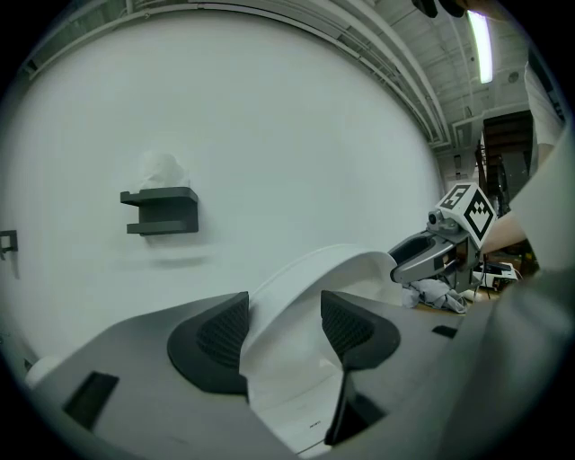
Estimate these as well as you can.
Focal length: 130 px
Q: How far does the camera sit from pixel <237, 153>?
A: About 36.2 cm from the camera.
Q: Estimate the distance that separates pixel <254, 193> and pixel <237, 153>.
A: 13.5 cm
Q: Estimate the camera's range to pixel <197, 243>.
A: 32.5 cm.
